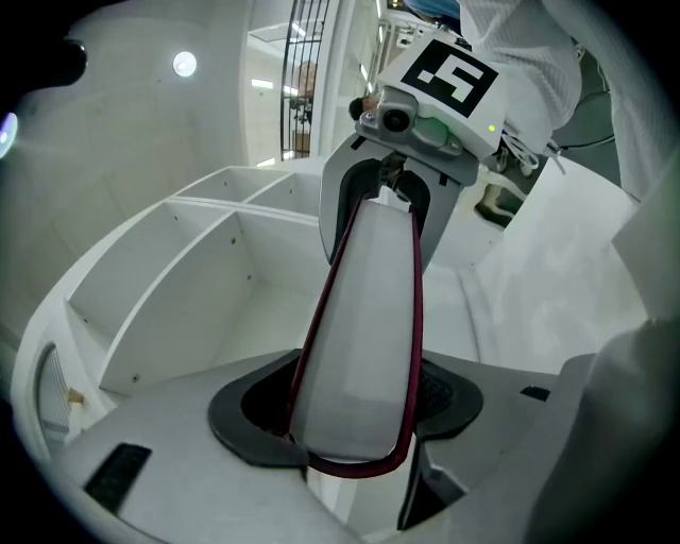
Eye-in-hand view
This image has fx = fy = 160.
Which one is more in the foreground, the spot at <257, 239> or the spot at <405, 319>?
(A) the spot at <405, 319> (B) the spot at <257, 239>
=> A
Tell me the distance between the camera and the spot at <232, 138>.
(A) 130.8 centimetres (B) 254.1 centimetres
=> B
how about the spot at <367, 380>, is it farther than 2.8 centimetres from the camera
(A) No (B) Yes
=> B
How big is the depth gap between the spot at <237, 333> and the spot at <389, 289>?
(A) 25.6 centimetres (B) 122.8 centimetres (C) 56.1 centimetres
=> A
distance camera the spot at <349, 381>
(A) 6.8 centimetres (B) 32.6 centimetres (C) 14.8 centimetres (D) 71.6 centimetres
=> A
